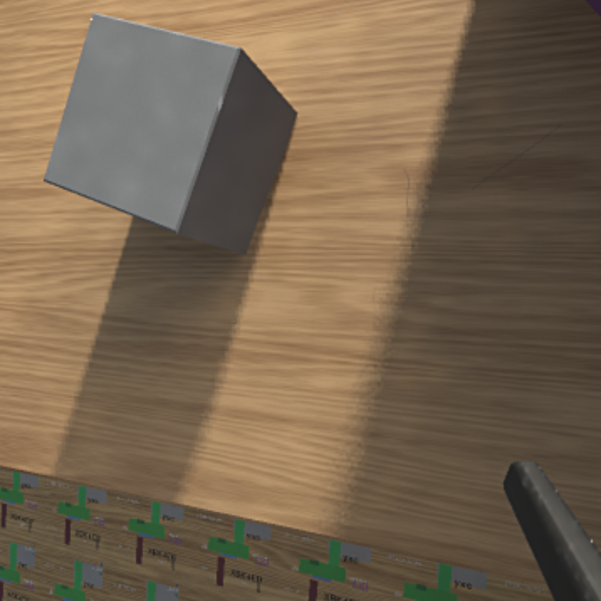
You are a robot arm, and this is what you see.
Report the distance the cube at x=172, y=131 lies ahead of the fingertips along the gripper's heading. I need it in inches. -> 3.5 inches
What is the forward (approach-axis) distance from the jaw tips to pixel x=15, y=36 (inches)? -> 7.7 inches
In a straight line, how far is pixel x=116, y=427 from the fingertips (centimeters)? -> 12.8 centimeters
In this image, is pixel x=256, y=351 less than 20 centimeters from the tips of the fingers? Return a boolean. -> true
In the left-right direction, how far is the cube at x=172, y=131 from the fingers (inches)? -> left: 0.7 inches
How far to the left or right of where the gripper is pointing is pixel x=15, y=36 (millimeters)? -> left: 92 millimeters
